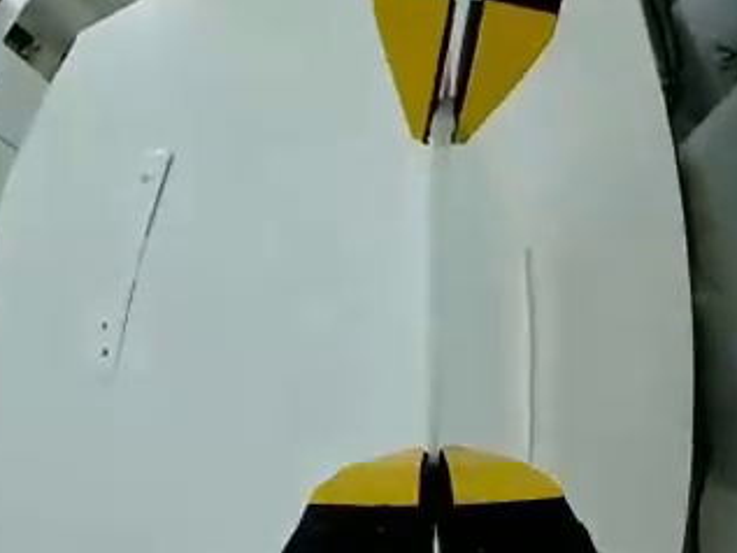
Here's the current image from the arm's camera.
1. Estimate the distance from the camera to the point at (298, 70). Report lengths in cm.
roughly 55.3 centimeters
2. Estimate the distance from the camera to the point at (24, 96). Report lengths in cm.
roughly 190.3 centimeters
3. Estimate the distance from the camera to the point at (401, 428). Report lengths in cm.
roughly 37.0 centimeters
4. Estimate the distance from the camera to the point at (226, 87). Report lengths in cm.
roughly 60.2 centimeters
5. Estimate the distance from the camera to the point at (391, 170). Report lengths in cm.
roughly 44.9 centimeters
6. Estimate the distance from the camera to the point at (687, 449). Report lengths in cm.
roughly 27.5 centimeters
